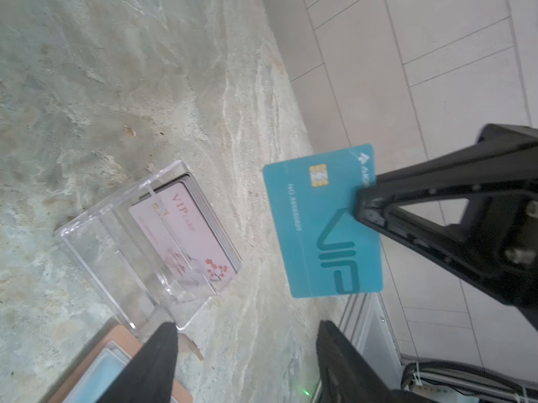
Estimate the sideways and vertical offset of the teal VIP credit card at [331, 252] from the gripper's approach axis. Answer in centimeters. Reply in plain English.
To line the gripper up with the teal VIP credit card at [331, 252] in its own frame, it should move 6 cm right and 3 cm down.

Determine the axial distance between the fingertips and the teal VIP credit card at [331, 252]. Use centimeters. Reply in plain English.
Ignoring sideways offset, the teal VIP credit card at [331, 252] is ahead of the fingertips along the gripper's pointing direction by 7 cm.

